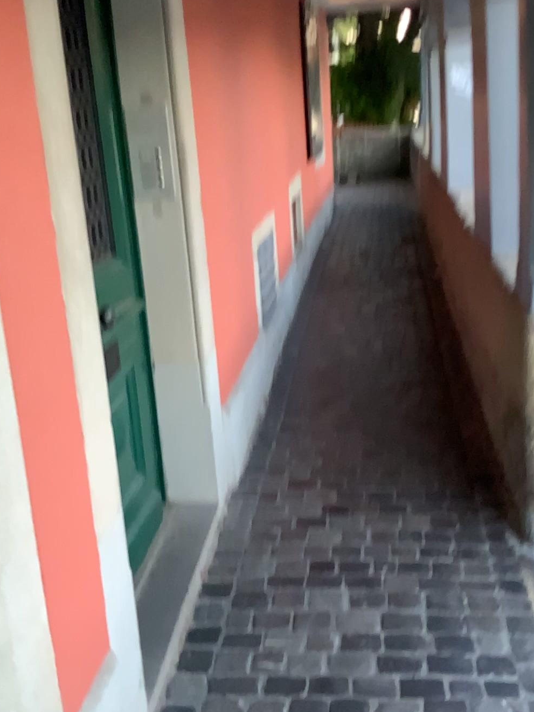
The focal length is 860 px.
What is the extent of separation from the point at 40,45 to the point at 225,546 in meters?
1.76

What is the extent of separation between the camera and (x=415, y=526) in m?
2.84

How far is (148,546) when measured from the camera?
8.53 ft

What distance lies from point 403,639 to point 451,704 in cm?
27

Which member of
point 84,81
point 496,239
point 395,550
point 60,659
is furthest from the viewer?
point 496,239

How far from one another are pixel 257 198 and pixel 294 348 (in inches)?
38.5

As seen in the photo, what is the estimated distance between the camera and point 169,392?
2770 mm

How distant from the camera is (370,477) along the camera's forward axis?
10.5 feet

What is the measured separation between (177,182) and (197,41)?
558mm

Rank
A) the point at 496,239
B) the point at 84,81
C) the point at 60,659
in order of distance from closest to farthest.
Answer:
1. the point at 60,659
2. the point at 84,81
3. the point at 496,239

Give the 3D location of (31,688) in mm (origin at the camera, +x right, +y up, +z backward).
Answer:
(-371, -523, -1373)

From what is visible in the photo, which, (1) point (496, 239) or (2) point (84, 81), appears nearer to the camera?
(2) point (84, 81)

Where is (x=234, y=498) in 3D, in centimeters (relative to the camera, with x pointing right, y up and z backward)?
(-12, -52, -313)

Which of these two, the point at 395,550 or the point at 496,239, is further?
the point at 496,239

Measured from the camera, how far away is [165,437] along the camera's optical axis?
2.77 m

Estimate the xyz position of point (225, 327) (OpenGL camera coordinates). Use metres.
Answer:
(-0.17, 0.11, -3.48)

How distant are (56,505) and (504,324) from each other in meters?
1.96

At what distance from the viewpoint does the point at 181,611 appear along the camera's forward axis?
2404 millimetres

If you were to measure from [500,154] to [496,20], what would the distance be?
48cm

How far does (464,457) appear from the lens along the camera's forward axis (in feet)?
11.0

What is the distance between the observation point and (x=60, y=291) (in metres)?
1.58

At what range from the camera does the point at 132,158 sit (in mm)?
2644
